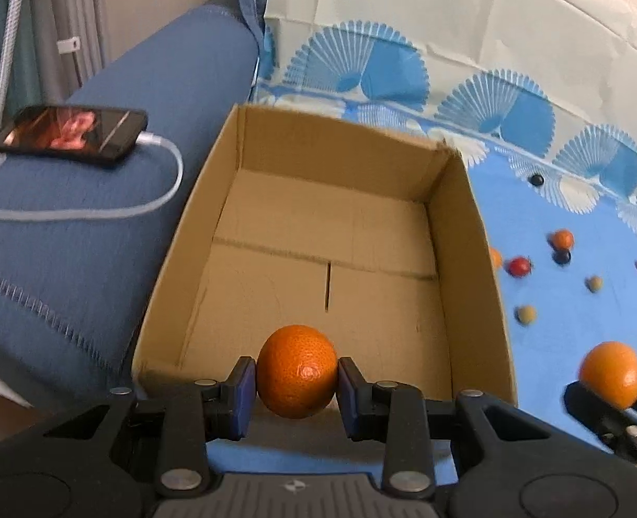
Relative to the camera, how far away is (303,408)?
13.2 cm

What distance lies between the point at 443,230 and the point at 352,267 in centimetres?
12.4

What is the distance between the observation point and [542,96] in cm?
64.2

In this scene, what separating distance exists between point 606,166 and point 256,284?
0.831 m

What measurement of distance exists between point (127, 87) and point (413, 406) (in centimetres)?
45.2

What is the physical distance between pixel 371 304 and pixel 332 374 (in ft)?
0.928

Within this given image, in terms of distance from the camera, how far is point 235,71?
1.748 feet

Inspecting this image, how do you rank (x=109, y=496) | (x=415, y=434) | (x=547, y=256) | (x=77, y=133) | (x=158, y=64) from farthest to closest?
(x=547, y=256)
(x=158, y=64)
(x=77, y=133)
(x=415, y=434)
(x=109, y=496)

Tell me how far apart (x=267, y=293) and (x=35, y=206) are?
0.243 meters

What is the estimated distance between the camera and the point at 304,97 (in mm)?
700

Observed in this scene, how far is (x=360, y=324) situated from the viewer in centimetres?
39.8

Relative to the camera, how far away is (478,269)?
361 millimetres

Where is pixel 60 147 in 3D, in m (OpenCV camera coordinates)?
(-0.227, -0.102, 0.281)

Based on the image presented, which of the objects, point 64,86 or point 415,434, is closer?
point 415,434

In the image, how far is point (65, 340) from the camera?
22.6cm

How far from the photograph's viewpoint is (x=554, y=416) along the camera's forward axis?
38.1 cm

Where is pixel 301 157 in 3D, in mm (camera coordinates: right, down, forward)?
(-21, -131, 491)

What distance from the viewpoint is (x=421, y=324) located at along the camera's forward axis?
0.408 metres

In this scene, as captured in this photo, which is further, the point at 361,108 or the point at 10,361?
the point at 361,108

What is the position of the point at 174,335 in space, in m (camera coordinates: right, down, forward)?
(-0.124, 0.065, 0.315)

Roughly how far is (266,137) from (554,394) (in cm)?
48.6

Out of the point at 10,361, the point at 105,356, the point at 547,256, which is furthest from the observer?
the point at 547,256

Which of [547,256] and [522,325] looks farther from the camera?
[547,256]
